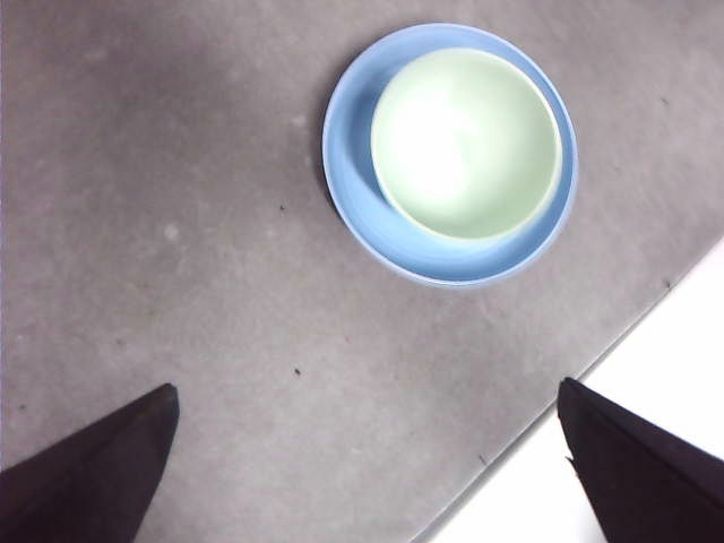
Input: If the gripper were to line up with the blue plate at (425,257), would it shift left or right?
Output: Should be right.
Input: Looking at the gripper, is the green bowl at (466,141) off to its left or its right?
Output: right
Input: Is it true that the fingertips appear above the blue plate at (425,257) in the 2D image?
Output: No.
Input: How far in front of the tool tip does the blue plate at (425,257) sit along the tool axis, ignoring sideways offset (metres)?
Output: I'd say 0.271 m.
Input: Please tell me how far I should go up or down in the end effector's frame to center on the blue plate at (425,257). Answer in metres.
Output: Go 0.057 m down.
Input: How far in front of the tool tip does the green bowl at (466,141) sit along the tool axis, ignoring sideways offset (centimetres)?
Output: About 31.4 cm.
